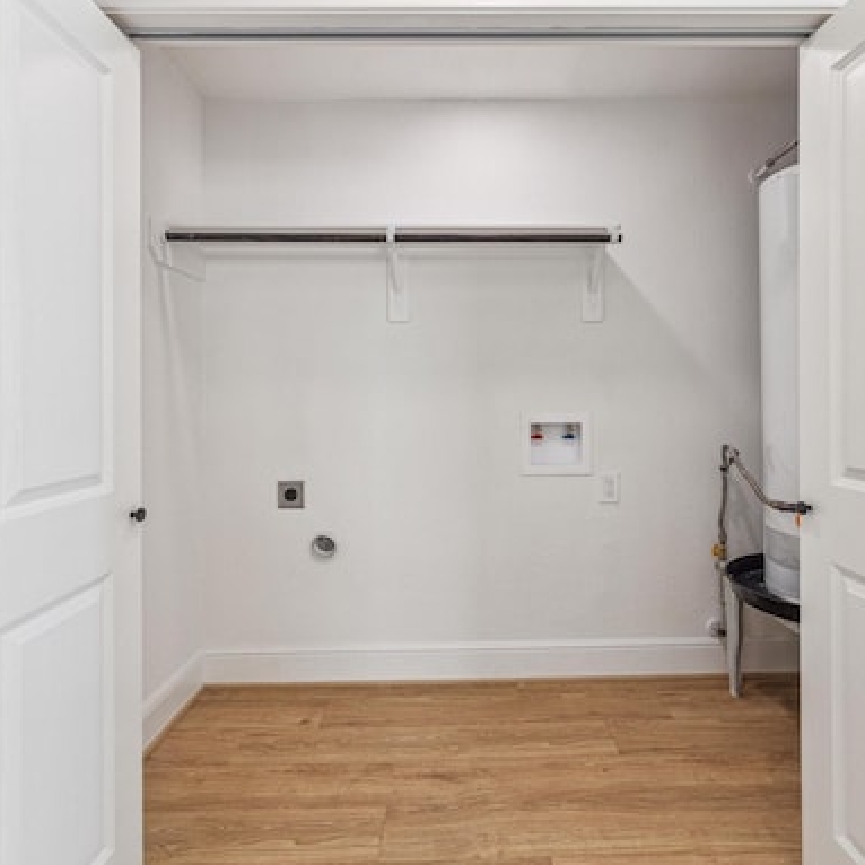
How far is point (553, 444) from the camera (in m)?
3.178
